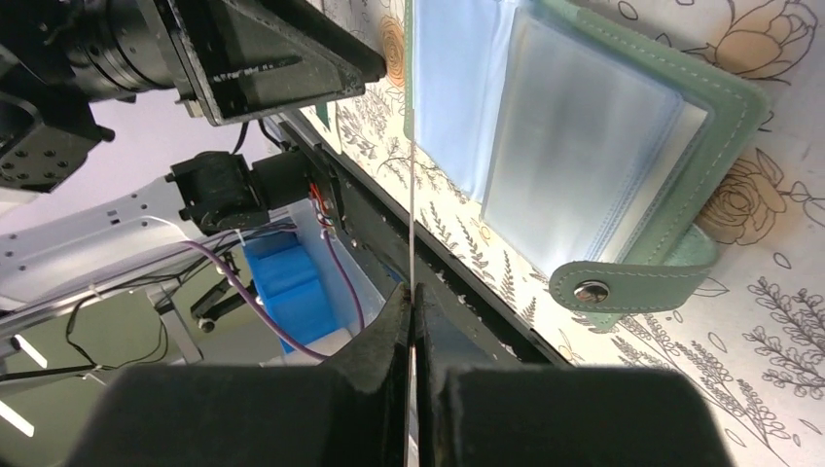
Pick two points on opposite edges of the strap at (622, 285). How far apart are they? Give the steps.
Real size ≈ 4.6 cm
Endpoints: (561, 304), (716, 257)
Size in pixels = √((716 - 561)² + (304 - 257)²) = 162 px
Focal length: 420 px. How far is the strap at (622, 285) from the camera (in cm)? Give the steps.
Distance from the camera = focal length × real size / size in pixels = 420 × 4.6 / 162 = 11.9 cm
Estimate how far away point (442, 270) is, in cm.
30.7
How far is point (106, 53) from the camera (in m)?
0.24
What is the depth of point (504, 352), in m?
0.27
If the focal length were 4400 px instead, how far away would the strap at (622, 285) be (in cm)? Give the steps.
Distance from the camera = focal length × real size / size in pixels = 4400 × 4.6 / 162 = 124.9 cm
